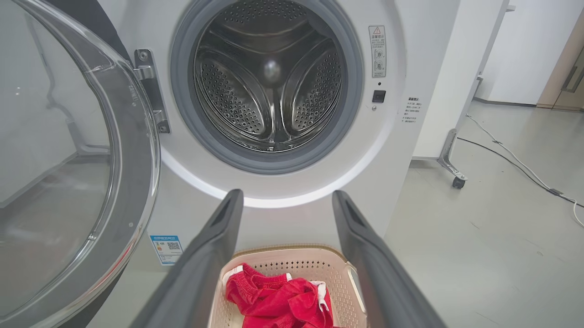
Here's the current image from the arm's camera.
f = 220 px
Query: How far is the clothes at (283, 300) from where the picture was taken?
Result: Roughly 420 mm
Query: Depth to the door at (69, 160), please.
Result: Roughly 227 mm
Query: Could you check if the spot at (249, 293) is closer to the camera than 600 mm?
Result: Yes
Query: If you measured straight from the door at (69, 160) to the clothes at (283, 300) with a ruler, what would you get?
Result: Roughly 394 mm
Query: What's the depth of the spot at (463, 166) in this frame?
Result: Roughly 1167 mm
Query: Of the spot at (540, 169) and the spot at (409, 224), is the latter farther from the camera?
Result: No
Query: From this vantage point, how far off is the spot at (384, 170)?
Result: Roughly 447 mm
